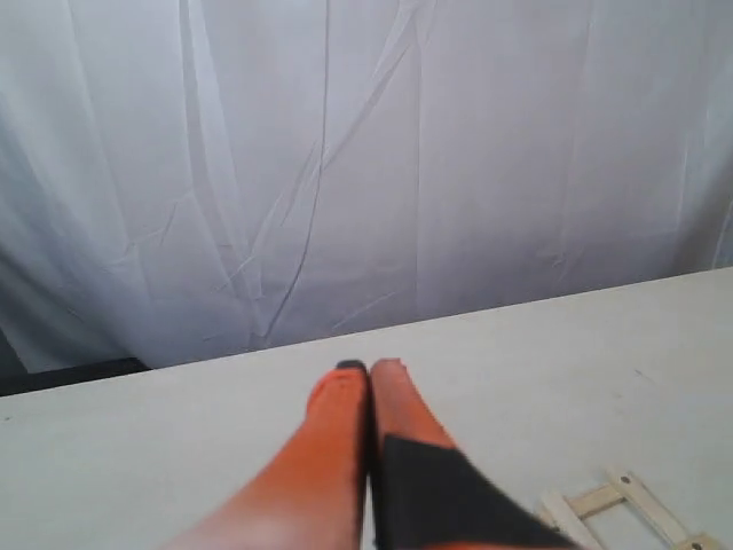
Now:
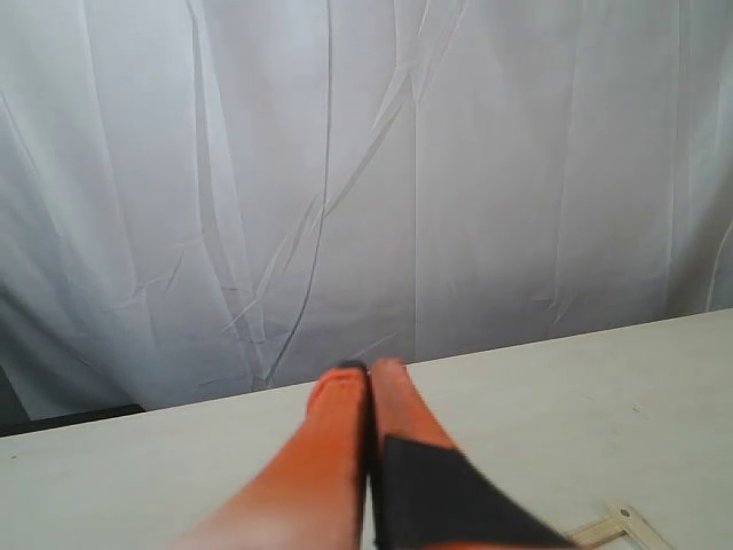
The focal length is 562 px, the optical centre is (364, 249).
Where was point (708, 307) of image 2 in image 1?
[714, 264]
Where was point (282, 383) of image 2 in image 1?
[280, 339]
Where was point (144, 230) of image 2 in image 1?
[134, 185]
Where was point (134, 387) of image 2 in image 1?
[131, 342]
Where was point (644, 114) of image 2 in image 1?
[663, 60]
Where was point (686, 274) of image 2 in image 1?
[696, 230]
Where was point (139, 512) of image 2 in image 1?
[134, 476]
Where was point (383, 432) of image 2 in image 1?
on the gripper
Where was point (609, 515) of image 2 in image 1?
[609, 481]
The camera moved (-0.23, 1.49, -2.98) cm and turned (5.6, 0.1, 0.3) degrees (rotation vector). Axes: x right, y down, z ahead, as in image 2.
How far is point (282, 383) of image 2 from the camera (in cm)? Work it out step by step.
Match in image 1: (280, 339)
Lens distortion: small
Corrected for the turn = (280, 339) rotated by (-5.6, -0.1, -0.3) degrees = (278, 397)
Parallax in y = 397 − 383 = 14 px
Pixels from centre = 397 − 249 = 148 px
Depth = (focal length × move down − pixels from centre × move ahead) ÷ parallax = (562 × 1.49 − 148 × (-2.98)) ÷ 14 = (837.38 − (-441.04)) ÷ 14 = 1278.42 ÷ 14 = 91.3 cm
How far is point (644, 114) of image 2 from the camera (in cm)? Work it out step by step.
Match in image 1: (663, 60)
Lens distortion: small
Corrected for the turn = (663, 60) rotated by (-5.6, -0.1, -0.3) degrees = (653, 118)
Parallax in x = 653 − 644 = 9 px, too small to triangulate
Depth by eye ≈ 86.3 cm
